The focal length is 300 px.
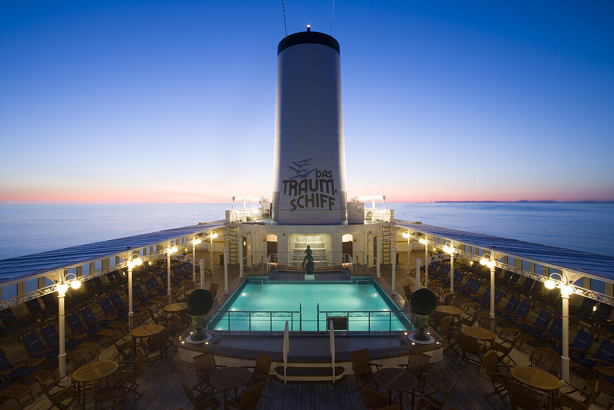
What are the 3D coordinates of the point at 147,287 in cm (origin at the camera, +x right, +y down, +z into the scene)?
(-761, 392, 1427)

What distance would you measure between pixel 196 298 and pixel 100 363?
2.19m

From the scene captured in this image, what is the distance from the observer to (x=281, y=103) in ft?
66.8

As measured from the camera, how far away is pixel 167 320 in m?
9.52

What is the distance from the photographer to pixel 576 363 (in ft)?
21.6

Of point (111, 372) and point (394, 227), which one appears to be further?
point (394, 227)

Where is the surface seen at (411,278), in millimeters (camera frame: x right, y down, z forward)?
(5485, 3868, 15805)

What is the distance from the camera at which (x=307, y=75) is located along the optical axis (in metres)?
19.7

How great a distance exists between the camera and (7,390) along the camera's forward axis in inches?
218

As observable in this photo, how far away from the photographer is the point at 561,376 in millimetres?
6551

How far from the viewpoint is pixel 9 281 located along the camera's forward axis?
18.9ft

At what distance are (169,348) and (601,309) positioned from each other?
1385cm

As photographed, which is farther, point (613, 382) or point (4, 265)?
point (4, 265)

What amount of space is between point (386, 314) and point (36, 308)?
11983 mm

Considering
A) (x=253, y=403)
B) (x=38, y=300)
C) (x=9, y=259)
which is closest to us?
(x=253, y=403)

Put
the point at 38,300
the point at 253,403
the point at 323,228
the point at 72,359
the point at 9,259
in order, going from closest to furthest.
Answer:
1. the point at 253,403
2. the point at 72,359
3. the point at 9,259
4. the point at 38,300
5. the point at 323,228

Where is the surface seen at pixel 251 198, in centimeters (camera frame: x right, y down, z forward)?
(-473, -55, 2555)

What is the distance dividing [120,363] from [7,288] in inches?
1739

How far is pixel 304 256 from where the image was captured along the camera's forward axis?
17.7m

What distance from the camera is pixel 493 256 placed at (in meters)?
9.22

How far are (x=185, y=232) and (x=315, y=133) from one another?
984cm

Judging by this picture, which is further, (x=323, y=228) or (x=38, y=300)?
(x=323, y=228)

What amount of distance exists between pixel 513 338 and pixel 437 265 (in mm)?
8808
